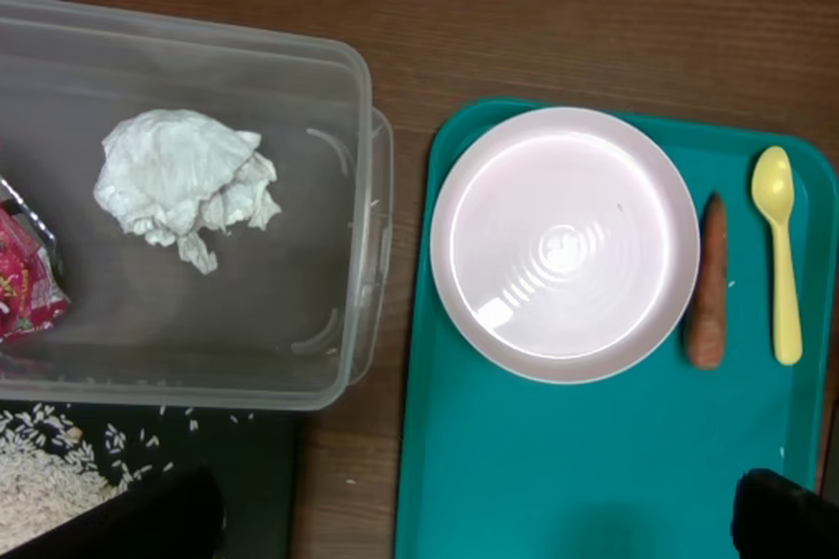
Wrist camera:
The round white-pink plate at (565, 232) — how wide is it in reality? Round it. 19cm
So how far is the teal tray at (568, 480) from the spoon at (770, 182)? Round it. 26cm
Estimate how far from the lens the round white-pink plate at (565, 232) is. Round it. 38cm
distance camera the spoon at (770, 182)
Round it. 39cm
